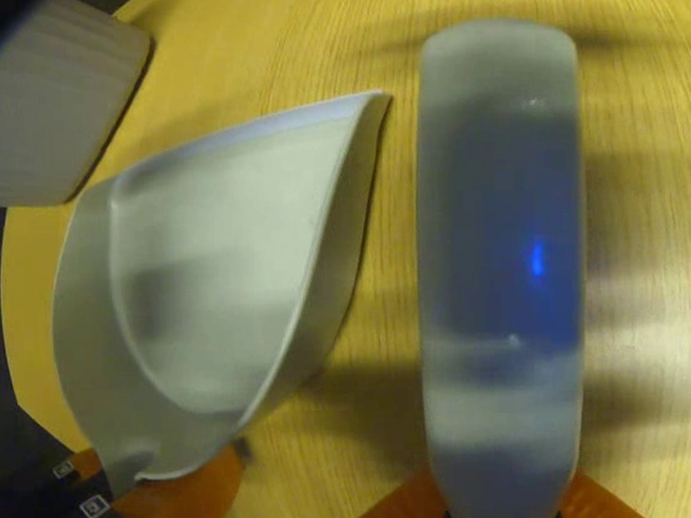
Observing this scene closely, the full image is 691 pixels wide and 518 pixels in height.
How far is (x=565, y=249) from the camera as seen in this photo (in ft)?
0.240

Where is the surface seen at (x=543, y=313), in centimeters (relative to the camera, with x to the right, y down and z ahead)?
(4.0, 1.2, 7.2)

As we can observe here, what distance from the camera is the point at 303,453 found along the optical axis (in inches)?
6.31

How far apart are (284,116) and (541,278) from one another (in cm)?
14.9

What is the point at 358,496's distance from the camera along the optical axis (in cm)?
14.6

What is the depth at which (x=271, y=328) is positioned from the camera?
0.165m

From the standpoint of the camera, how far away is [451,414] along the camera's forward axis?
7.9 cm

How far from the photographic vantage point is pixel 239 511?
18.9 cm

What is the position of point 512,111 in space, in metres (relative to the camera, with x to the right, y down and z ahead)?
(0.033, -0.037, 0.076)

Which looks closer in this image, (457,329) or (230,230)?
(457,329)

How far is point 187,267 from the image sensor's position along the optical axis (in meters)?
0.195

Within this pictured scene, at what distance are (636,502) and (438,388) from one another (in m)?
0.103

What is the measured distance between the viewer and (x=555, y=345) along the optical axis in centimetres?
7.2

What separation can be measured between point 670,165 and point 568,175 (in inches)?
2.45

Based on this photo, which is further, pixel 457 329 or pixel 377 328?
pixel 377 328

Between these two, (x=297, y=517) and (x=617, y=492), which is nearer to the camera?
(x=617, y=492)

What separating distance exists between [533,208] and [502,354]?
0.115 feet

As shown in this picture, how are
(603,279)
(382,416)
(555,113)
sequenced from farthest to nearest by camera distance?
(382,416) → (603,279) → (555,113)

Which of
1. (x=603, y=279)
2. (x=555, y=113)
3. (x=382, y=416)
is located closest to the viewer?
(x=555, y=113)

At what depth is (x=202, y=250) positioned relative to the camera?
190mm

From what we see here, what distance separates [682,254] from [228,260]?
0.181m

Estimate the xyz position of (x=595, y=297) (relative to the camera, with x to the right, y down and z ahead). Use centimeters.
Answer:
(7.7, 1.2, 10.6)

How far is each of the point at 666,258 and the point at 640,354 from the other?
3.8 cm
